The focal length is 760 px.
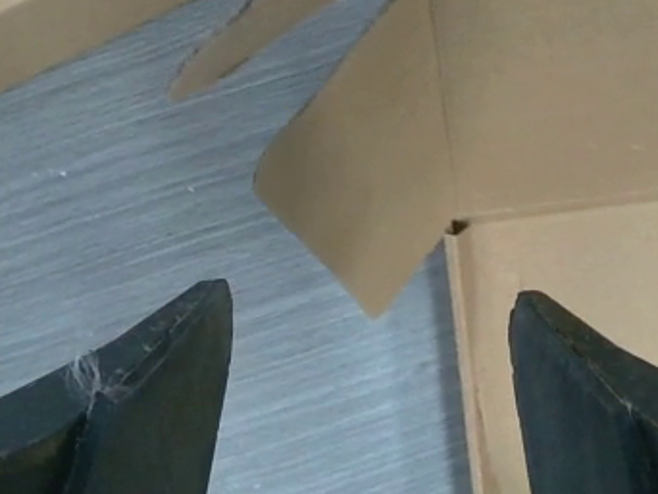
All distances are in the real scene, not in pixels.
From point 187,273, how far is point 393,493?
0.153 metres

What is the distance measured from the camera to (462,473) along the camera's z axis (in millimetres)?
387

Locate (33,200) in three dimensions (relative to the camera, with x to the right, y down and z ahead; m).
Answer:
(-0.150, -0.024, 0.391)

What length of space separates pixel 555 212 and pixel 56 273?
0.833ft

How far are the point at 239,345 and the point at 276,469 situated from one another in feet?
0.220

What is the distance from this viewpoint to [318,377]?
38.8 centimetres

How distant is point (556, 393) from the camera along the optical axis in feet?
0.356

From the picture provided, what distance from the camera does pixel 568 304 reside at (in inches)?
14.67

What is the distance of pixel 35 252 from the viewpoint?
1.293ft

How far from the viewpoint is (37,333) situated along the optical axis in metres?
0.398

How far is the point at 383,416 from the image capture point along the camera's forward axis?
387mm

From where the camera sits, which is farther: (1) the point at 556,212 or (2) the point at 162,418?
(1) the point at 556,212

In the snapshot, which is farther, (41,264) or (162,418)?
(41,264)

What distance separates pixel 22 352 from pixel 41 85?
13.7 cm

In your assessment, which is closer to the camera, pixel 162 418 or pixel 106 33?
pixel 162 418

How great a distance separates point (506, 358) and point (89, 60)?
25.8cm

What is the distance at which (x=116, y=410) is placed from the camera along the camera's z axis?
8.8 cm

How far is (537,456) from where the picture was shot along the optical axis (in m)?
0.124

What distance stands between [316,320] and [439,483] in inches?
4.12

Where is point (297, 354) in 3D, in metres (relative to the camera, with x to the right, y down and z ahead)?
(-0.016, 0.054, 0.388)

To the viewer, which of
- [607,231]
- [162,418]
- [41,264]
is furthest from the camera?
[41,264]

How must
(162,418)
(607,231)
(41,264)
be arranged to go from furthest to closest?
(41,264)
(607,231)
(162,418)

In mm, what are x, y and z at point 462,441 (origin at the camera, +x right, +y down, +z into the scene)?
(68, 98, 385)
